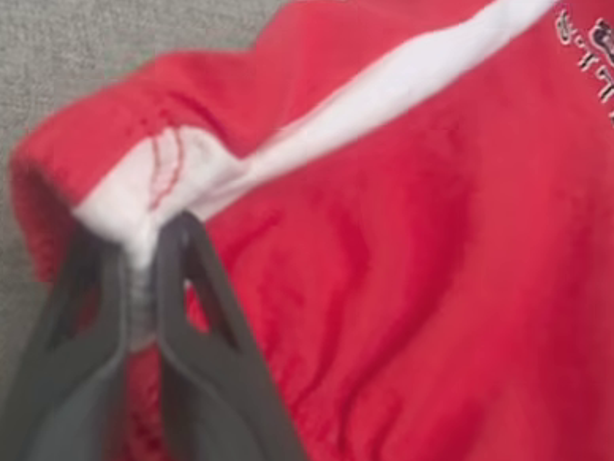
Distance between the point at (130,209) and the garment at (488,240) please
(Unit: cm) Number only.
Answer:
11.3
Work out how far the point at (579,374) is from the camera's viewpoint. (Unit: cm) Number only.
Answer:
18.7
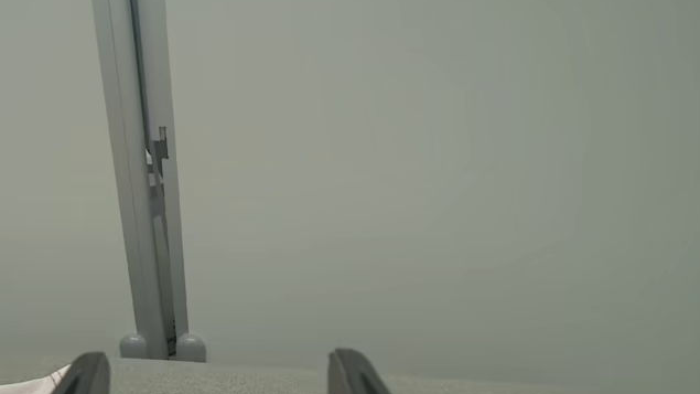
Distance between the point at (276,84) and the point at (23,104) please
(Unit: cm) Number only.
Answer:
28.6
Work out how far the point at (478,329) is from the camera's viewpoint. (Unit: cm) Number only.
Answer:
65.3
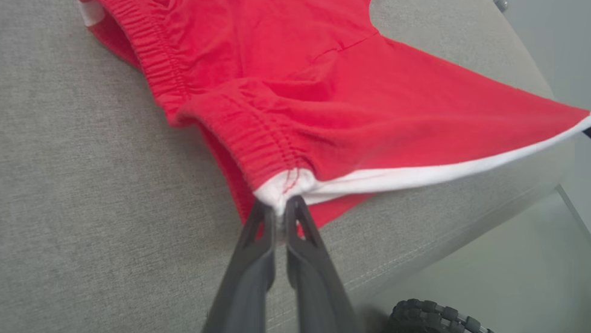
Distance between the point at (187,276) and the point at (489,182) please
(Unit: cm) Number only.
Answer:
32.3
Work out how far the point at (28,245) is from the camera's viewpoint. (Unit: cm) Number only.
Answer:
14.1
